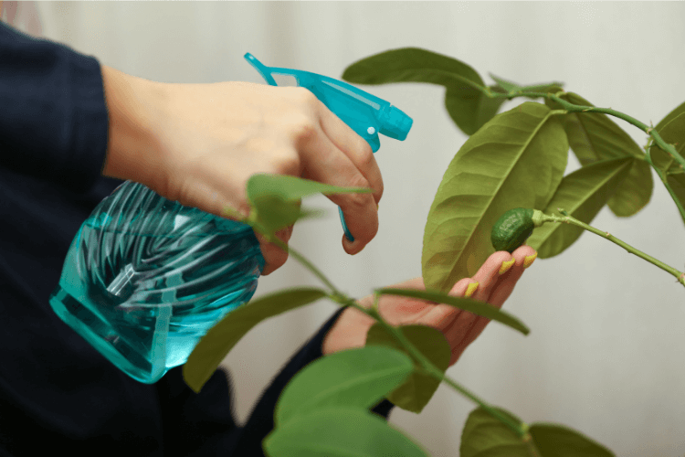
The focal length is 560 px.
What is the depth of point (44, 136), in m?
0.230
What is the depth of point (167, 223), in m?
0.328
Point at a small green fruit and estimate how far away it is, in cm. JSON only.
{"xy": [512, 229], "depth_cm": 28.2}
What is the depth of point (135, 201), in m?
0.337
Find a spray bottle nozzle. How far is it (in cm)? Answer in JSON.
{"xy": [347, 107], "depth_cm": 31.8}
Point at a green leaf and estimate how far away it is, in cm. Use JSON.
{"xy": [490, 189], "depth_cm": 30.2}
